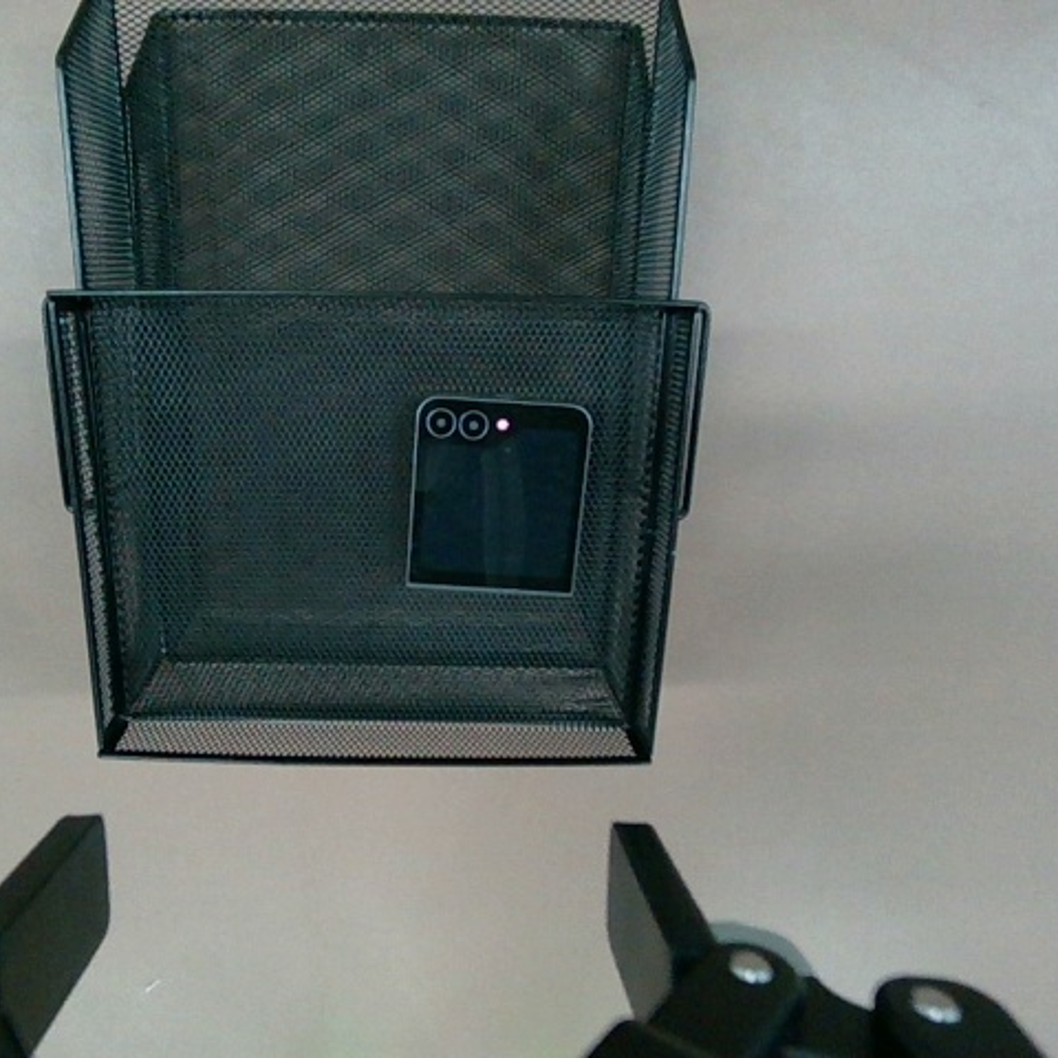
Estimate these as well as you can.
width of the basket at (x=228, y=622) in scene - 0.25 metres
